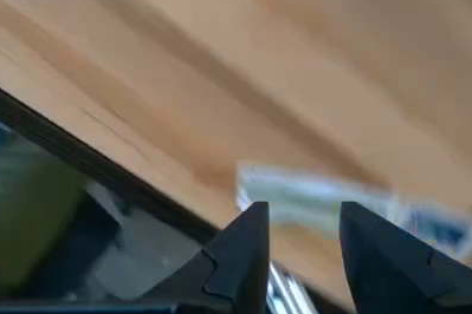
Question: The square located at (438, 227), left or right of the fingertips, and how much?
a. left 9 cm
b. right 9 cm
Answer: b.

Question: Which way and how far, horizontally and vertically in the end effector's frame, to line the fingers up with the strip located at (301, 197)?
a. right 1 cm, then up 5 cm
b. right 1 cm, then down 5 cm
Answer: b.

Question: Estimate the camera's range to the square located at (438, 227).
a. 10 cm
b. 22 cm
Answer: b.

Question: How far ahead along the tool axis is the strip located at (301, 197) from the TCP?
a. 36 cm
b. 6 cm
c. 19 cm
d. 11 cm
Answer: d.

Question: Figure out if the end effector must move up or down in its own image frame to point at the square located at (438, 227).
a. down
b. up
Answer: a.

